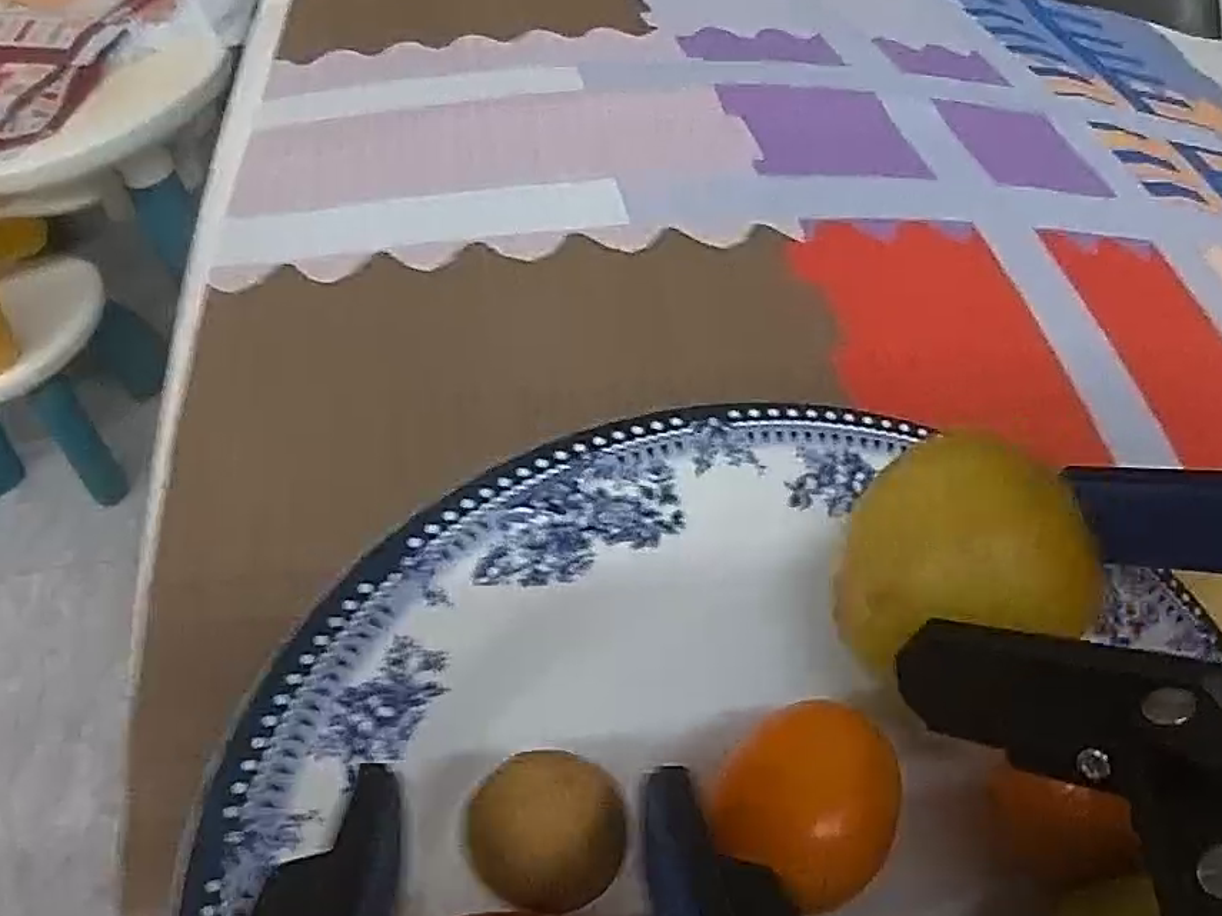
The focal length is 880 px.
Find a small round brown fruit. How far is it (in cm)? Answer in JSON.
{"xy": [543, 819], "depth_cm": 11.2}
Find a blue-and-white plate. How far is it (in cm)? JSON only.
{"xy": [615, 599], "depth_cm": 16.6}
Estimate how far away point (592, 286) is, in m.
0.225
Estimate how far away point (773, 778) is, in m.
0.123
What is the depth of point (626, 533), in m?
0.171
